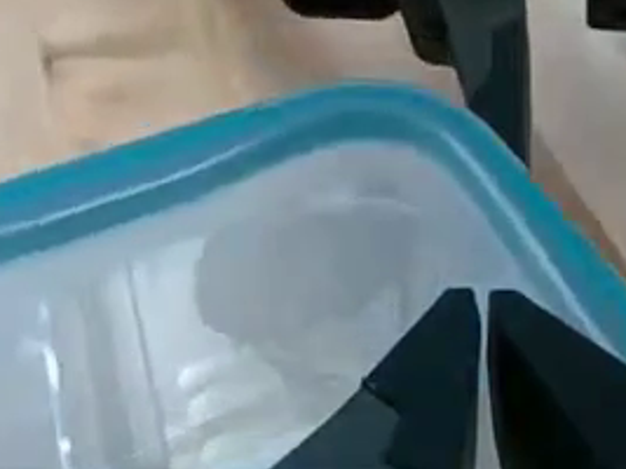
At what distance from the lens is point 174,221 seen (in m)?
0.197

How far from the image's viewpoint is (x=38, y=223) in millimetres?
200

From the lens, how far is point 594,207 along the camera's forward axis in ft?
0.701

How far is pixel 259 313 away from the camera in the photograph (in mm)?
186

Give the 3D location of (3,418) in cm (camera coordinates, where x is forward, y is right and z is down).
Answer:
(18.5, -6.9, 4.2)

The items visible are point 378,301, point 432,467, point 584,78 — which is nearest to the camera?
point 432,467

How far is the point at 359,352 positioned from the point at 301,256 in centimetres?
2.7

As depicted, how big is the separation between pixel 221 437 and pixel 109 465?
2.5 centimetres

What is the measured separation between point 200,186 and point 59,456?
6.9cm

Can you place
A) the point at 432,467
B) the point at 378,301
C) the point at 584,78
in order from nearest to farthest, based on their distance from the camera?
the point at 432,467 < the point at 378,301 < the point at 584,78

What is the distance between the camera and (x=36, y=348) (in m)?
0.192

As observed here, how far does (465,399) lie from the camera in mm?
72

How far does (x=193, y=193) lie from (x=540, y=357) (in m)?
0.131

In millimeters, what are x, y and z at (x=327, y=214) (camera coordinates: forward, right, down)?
(186, 4, -5)

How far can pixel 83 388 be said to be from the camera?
187 mm

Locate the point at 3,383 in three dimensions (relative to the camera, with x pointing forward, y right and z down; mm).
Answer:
(189, -71, 34)

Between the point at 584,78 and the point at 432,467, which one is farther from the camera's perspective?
the point at 584,78

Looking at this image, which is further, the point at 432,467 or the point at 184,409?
the point at 184,409

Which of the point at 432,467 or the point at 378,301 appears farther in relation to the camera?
the point at 378,301

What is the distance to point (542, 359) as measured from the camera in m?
0.079

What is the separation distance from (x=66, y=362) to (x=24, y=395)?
11 mm

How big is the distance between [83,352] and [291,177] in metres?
0.065

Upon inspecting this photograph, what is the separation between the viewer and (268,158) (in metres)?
0.192
